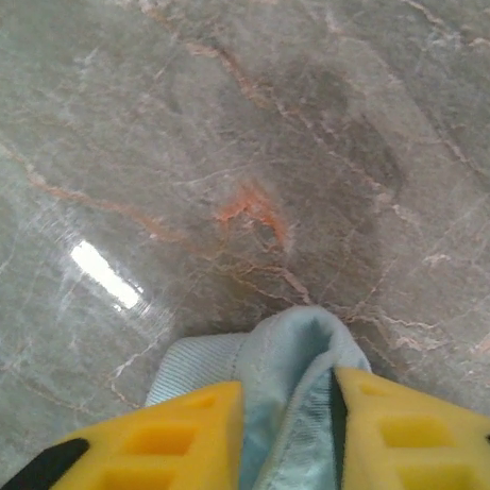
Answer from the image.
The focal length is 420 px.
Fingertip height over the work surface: 17 mm
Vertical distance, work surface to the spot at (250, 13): 0 mm
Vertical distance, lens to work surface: 98 mm
